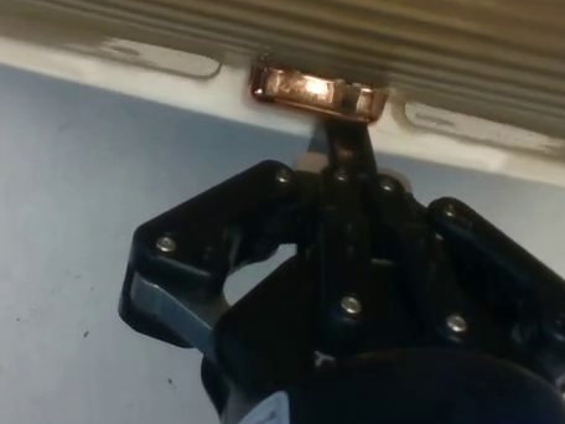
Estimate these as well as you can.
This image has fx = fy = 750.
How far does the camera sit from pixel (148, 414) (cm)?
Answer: ~44.9 centimetres
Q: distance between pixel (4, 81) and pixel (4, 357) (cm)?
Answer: ~16.1 centimetres
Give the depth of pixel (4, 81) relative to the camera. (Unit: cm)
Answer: ~39.9 centimetres
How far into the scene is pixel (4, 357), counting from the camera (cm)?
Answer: ~43.6 centimetres
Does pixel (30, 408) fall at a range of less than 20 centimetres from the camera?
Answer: nope
